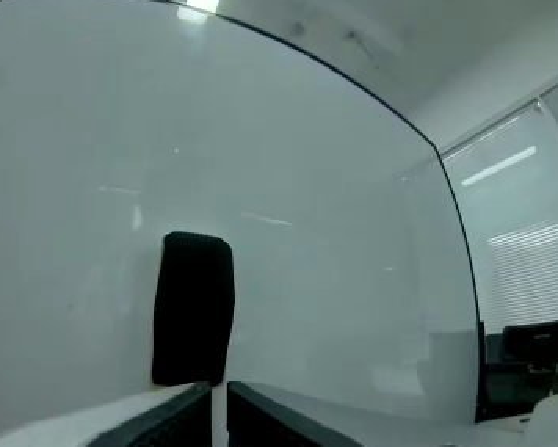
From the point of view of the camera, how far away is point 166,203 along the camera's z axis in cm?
18.7

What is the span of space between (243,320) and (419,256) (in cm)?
35.9

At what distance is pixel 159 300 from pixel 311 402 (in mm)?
176

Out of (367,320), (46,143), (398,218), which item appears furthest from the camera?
(398,218)

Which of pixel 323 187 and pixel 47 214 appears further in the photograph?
pixel 323 187

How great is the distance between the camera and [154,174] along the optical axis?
0.190 m

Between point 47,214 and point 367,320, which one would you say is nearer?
point 47,214

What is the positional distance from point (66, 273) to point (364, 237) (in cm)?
33.5

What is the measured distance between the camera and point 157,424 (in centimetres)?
4.9

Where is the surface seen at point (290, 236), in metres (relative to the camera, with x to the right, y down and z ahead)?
(0.012, 0.013, 0.251)

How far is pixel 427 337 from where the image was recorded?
0.354 m

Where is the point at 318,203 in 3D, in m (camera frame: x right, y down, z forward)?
(0.048, -0.025, 0.296)

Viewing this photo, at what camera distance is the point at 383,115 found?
56.4 cm

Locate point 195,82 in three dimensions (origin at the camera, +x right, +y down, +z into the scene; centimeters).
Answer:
(-9.2, -17.6, 26.3)

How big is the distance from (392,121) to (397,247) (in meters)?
0.375

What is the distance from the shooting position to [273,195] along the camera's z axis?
0.258 m

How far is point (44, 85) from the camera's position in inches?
6.15

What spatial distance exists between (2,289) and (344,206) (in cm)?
36.6

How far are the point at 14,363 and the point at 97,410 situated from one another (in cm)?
7.0

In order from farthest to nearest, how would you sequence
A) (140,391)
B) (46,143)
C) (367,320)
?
(367,320) → (46,143) → (140,391)

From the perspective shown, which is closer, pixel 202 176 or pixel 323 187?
pixel 202 176

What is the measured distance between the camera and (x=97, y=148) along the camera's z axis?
0.169m

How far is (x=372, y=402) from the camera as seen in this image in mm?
242
